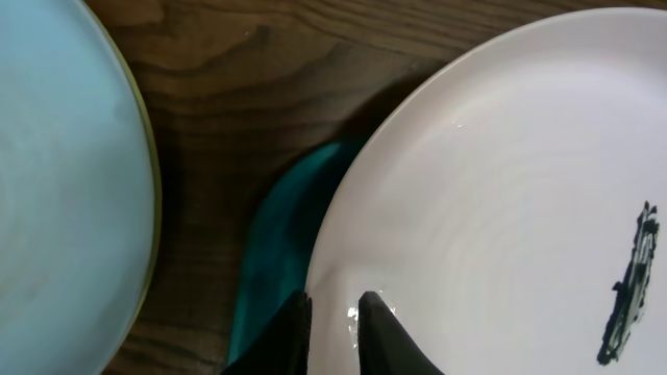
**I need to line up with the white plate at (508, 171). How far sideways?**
For the white plate at (508, 171): 6.2 cm to the right.

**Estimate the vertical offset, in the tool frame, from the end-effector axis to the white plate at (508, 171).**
In the end effector's frame, the vertical correction needed to align with the white plate at (508, 171) is 2.5 cm up.

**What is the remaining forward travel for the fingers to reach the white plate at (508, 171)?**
Still 3.8 cm.

